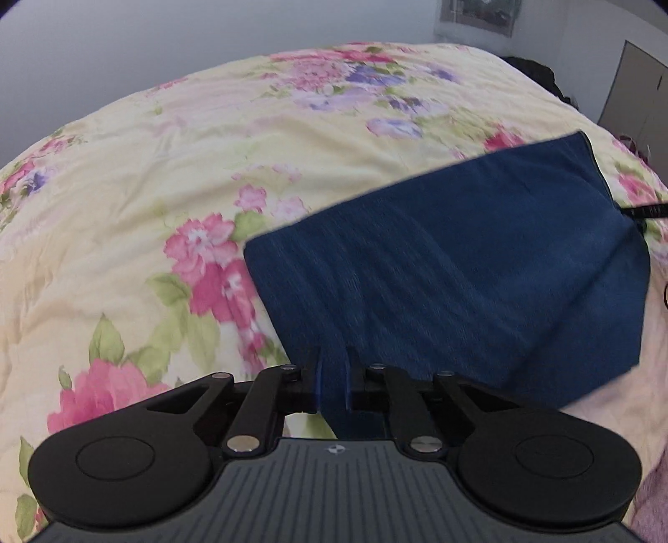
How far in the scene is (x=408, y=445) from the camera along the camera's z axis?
0.195 feet

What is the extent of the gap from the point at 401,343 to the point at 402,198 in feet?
0.46

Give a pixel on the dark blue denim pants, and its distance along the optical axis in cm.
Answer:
(451, 259), 23.9 cm

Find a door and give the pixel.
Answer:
(638,96)

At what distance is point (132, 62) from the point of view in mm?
1085

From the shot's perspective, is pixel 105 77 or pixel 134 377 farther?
pixel 105 77

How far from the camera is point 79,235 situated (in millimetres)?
255

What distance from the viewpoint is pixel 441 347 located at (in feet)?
0.64

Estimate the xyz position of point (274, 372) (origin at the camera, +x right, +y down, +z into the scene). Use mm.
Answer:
(-20, 31, 99)

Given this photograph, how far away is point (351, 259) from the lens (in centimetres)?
23.2

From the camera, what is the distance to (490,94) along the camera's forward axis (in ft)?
1.53

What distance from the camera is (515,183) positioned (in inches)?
11.87

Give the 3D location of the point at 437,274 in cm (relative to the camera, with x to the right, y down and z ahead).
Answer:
(7.8, -0.4, 22.9)

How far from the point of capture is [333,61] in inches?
20.87

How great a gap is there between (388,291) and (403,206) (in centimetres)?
9.2

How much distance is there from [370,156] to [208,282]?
0.21 meters

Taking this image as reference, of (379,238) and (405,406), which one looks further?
(379,238)

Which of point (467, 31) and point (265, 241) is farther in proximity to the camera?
point (467, 31)

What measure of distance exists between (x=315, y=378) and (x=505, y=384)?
14.6 centimetres

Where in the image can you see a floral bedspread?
(166, 166)
